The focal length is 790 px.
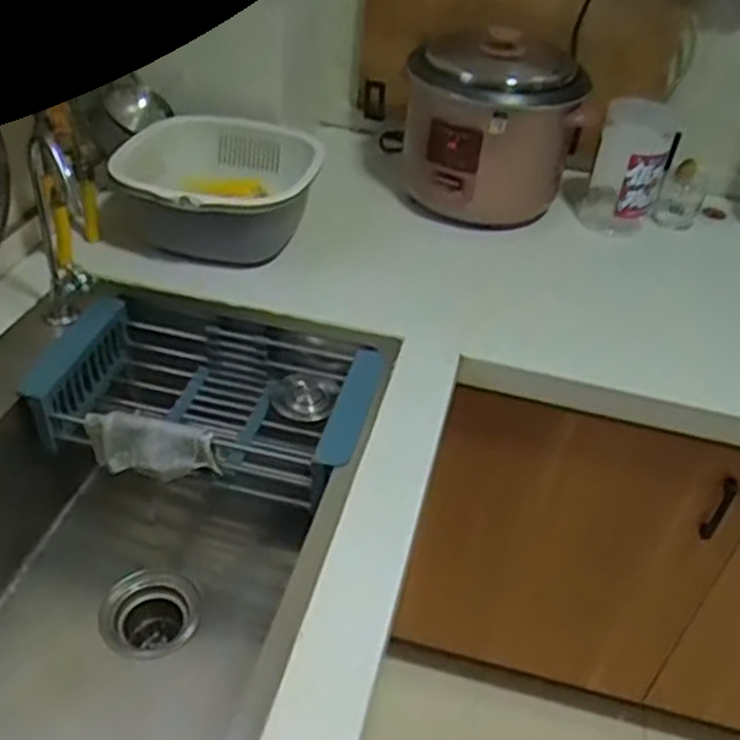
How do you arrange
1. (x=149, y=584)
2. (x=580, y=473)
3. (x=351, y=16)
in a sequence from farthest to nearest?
(x=351, y=16)
(x=580, y=473)
(x=149, y=584)

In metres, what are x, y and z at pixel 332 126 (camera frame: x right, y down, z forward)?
(-0.060, -0.391, 1.267)

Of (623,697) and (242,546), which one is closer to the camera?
(242,546)

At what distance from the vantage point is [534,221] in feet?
3.74

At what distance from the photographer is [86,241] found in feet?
3.31

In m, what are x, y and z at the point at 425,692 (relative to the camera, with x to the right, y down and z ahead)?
(0.092, 0.532, 1.300)

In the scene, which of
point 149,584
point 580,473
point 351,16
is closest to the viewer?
point 149,584

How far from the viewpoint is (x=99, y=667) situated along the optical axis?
33.22 inches

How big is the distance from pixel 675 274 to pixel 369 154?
0.54 m

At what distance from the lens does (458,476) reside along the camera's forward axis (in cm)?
112.2

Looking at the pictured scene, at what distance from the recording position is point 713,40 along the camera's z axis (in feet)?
3.67

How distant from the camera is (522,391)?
937 mm

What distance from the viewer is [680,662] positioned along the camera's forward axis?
1.22 m

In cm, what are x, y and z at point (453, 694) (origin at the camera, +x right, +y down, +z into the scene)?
(13.8, 53.6, 130.4)

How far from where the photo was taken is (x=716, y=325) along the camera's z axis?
1.43 metres

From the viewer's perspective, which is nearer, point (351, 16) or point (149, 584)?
point (149, 584)

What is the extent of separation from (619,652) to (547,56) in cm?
89.8

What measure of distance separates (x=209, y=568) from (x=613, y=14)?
95.1 cm

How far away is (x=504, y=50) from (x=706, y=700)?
1.03m

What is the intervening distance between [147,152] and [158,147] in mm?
16

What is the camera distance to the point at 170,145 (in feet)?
3.50

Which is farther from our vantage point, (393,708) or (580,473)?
(393,708)

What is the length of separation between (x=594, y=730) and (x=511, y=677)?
0.514 ft
